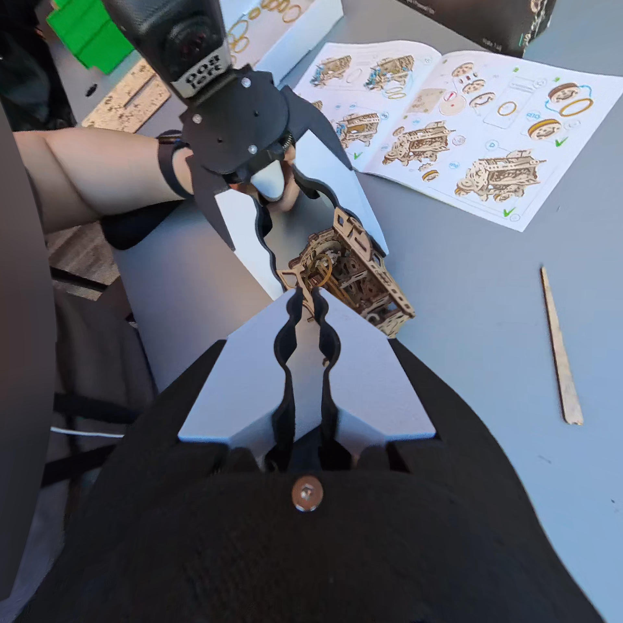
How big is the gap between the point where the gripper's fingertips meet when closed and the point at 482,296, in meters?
0.140

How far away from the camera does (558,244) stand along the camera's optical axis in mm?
190

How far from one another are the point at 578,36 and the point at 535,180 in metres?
0.138

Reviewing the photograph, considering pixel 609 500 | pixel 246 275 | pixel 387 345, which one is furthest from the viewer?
pixel 246 275

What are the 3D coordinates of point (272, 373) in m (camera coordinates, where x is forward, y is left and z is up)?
(0.081, 0.012, -0.019)

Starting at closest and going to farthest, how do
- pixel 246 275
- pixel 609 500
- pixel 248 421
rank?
1. pixel 248 421
2. pixel 609 500
3. pixel 246 275

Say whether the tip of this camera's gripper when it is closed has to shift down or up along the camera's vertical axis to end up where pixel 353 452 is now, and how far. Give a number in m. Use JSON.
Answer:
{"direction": "down", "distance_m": 0.053}

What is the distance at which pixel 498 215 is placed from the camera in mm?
209

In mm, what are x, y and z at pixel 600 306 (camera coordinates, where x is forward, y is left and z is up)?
(173, -191, 3)

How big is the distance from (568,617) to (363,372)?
55 mm

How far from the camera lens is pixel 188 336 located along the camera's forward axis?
0.295 m

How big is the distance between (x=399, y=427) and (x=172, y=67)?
0.619ft

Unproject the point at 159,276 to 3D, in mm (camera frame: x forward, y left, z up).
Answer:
(337, 196, 45)

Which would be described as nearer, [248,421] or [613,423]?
[248,421]

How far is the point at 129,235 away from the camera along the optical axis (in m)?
0.360

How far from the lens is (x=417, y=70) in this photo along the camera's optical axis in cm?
26.4

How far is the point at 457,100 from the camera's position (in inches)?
9.44

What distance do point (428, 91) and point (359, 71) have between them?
0.088m

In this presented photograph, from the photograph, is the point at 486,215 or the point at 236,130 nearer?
the point at 236,130

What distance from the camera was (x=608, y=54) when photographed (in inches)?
8.19

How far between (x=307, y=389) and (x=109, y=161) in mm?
335

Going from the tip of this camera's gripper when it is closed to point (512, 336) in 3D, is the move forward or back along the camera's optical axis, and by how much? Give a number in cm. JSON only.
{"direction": "forward", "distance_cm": 3.3}

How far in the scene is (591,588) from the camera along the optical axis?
145 millimetres

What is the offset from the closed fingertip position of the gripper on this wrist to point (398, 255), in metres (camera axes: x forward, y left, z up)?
(0.078, -0.078, 0.036)

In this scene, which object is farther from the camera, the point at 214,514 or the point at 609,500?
the point at 609,500

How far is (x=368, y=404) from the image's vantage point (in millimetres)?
72
